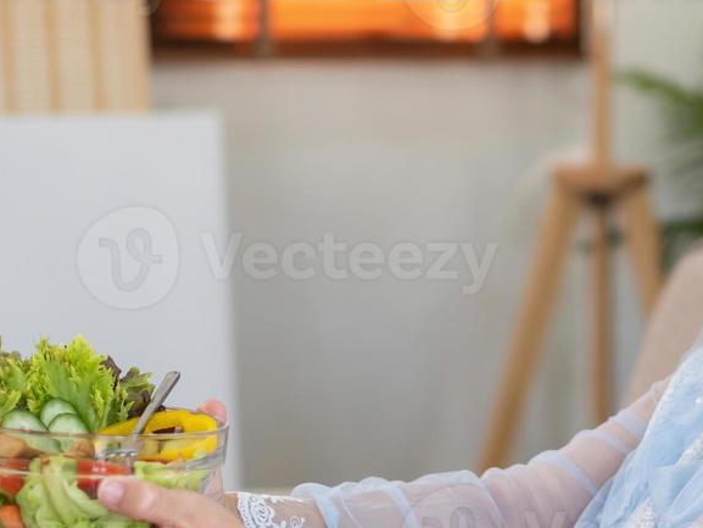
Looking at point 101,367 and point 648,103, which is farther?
point 648,103

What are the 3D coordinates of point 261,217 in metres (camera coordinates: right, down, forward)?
(-0.18, -0.09, 3.64)

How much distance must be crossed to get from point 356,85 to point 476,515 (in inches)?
86.1

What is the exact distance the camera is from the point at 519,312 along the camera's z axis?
146 inches

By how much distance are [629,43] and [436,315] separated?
710 millimetres

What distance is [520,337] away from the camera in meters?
3.51

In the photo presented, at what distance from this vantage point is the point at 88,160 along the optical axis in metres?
3.00

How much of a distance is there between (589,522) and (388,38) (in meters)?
2.22

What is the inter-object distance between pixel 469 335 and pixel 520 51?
609mm

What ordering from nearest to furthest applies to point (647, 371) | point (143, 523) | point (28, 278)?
point (143, 523)
point (647, 371)
point (28, 278)

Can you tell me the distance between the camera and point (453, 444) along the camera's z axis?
386cm

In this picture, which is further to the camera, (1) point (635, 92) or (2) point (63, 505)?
(1) point (635, 92)

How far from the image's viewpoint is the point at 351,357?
12.3 ft

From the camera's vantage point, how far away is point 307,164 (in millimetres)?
3657

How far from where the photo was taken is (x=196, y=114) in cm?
305

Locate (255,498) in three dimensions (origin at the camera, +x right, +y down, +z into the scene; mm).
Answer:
(-79, 194, 1515)

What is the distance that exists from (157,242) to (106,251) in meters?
0.09

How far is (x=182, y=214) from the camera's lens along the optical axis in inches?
120

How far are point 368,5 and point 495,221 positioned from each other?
0.52m

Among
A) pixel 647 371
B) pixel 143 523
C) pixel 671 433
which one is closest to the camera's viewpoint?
pixel 143 523

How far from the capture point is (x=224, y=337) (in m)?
3.08

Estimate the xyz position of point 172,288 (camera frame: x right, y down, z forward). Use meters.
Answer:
(-0.29, 0.04, 3.05)

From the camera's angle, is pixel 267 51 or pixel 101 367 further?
pixel 267 51
